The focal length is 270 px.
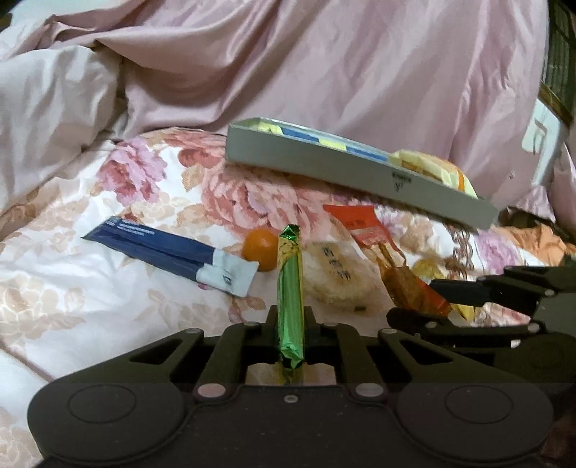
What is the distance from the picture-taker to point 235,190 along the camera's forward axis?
11.40 inches

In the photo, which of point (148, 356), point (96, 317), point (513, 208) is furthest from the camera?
point (513, 208)

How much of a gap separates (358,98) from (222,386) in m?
0.598

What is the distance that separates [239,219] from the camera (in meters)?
0.281

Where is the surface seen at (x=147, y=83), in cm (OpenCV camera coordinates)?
(-23.0, -26.5, 32.6)

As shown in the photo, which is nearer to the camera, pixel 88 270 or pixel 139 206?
pixel 88 270

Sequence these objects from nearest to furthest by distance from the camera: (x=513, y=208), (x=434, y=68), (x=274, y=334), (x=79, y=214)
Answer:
1. (x=274, y=334)
2. (x=79, y=214)
3. (x=434, y=68)
4. (x=513, y=208)

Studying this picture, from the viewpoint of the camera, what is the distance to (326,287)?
0.690 feet

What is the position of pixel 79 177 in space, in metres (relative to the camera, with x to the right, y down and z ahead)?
(-0.284, -0.096, 0.269)

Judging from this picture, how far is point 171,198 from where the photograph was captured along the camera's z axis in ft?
0.911

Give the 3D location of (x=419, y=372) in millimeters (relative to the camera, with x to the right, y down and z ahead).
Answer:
(36, 34, 63)

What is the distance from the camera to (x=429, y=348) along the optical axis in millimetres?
77

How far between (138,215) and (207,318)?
151mm

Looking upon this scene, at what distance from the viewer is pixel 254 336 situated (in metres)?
0.100

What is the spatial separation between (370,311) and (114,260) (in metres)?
0.218

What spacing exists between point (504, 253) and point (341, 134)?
41.4 cm

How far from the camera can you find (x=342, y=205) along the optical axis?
288 mm

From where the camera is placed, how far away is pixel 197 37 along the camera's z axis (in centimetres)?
29.9

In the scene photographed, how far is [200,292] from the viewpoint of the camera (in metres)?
0.188

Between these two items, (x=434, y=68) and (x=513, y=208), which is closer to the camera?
(x=434, y=68)

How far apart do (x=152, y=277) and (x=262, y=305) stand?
0.088 meters

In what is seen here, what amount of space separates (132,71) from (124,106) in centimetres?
6.3

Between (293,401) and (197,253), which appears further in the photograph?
(197,253)
